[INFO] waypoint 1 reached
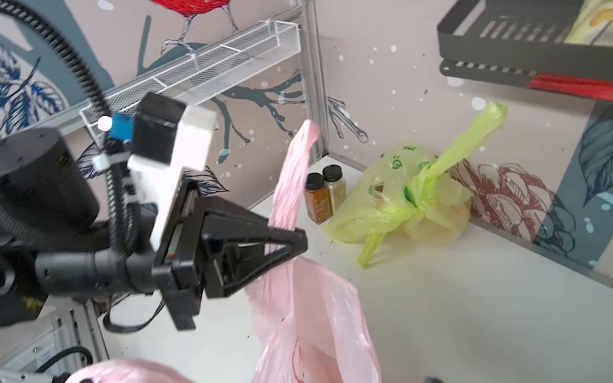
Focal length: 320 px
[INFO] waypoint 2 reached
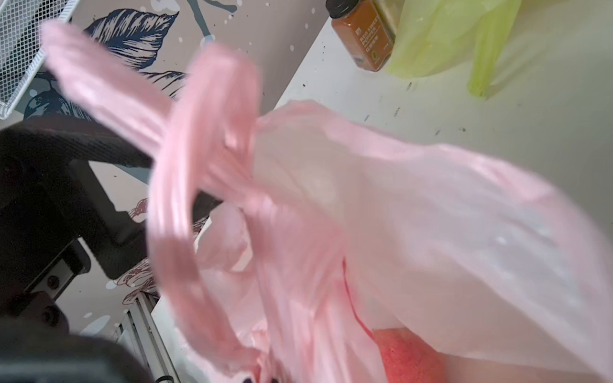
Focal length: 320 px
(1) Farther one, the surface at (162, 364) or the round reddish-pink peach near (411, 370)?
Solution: The surface at (162, 364).
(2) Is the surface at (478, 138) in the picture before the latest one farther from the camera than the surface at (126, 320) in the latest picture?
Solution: No.
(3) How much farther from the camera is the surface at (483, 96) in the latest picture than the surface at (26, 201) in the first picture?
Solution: 200 mm.
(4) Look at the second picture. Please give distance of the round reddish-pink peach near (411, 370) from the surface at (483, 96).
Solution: 273 mm.
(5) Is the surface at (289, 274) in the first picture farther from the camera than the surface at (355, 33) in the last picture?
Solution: No.
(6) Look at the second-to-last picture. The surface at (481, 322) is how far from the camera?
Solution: 552 mm.
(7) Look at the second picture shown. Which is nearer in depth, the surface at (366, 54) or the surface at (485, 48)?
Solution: The surface at (485, 48).
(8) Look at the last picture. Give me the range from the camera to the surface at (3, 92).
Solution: 334 mm.
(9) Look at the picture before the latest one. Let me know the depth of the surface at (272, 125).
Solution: 873 mm.
